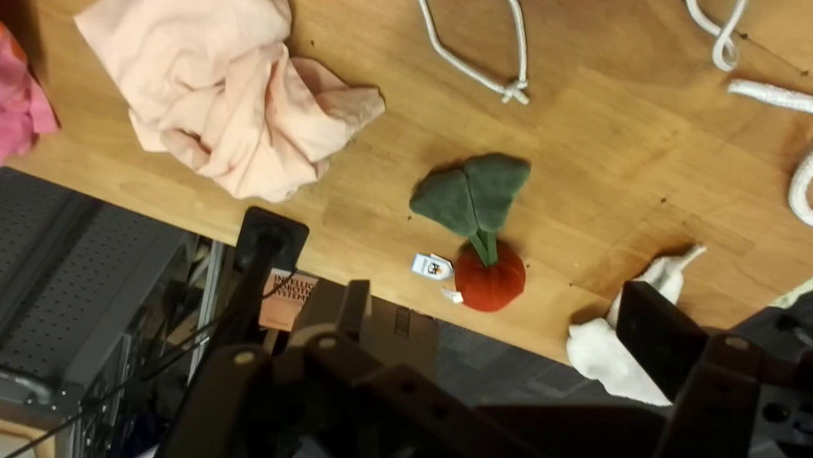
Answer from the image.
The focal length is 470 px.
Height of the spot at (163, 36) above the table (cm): 2.0
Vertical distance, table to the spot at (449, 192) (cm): 2.5
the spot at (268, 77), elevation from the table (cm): 4.0
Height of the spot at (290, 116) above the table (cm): 4.2
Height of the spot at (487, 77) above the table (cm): 0.0
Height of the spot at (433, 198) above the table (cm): 2.8
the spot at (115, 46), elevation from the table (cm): 2.0
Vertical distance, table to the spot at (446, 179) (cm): 1.8
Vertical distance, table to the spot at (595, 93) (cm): 0.0
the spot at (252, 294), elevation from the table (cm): 9.8
